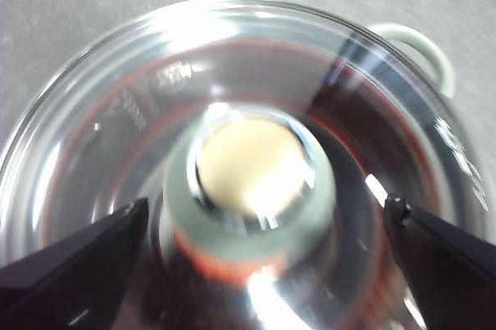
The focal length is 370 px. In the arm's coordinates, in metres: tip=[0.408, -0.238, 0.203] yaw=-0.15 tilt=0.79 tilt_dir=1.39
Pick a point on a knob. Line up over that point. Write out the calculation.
Knob: pixel (250, 181)
Where the gripper would land: (267, 209)
Gap right in the picture ≈ -0.006 m
Gap up in the picture ≈ 0.010 m
Picture right, in the arm's axes = (cos(yaw), sin(yaw)) = (cos(-0.15), sin(-0.15)) = (0.989, -0.149)
Picture up, in the arm's axes = (-sin(yaw), cos(yaw)) = (0.149, 0.989)
Move = gap right * picture right + gap up * picture up = -0.006 * (0.989, -0.149) + 0.010 * (0.149, 0.989) = (-0.004, 0.011) m
Target = tip + move = (0.408, -0.238) + (-0.004, 0.011) = (0.404, -0.227) m
Distance to move = sqrt((-0.004)^2 + 0.011^2) = 0.012 m
Lined up already (within 0.02 m)? 0.012 < 0.02, so yes
